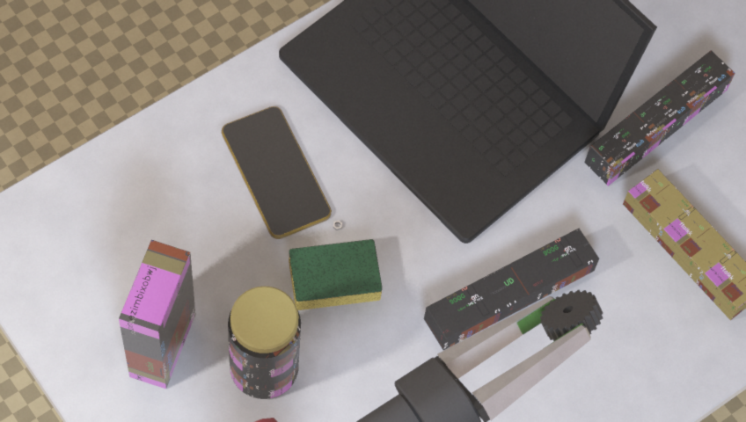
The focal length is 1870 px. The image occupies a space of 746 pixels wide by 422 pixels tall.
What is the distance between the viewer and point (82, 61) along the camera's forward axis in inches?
112.75

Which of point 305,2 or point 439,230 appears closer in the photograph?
point 439,230

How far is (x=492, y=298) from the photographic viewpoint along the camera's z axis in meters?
2.041

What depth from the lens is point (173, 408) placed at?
2.007 meters

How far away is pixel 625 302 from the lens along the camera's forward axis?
82.18 inches

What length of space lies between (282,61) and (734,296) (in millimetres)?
585

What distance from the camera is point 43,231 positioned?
2085mm

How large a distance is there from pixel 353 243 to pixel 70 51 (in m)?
0.961

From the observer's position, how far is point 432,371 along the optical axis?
1707 millimetres

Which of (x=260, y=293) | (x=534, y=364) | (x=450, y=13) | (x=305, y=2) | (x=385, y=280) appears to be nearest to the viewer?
(x=534, y=364)

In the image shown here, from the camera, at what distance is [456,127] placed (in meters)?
2.154

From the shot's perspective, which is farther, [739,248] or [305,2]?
[305,2]

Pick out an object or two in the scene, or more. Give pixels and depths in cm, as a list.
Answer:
- box (690, 241): 208.2 cm

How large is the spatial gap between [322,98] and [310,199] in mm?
129

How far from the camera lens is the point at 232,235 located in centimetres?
209.5

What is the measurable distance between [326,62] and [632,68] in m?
0.361

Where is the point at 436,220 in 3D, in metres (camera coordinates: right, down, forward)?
(0.072, 0.010, 2.117)

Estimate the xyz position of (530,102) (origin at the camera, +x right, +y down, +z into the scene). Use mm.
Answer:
(182, -126, 2172)
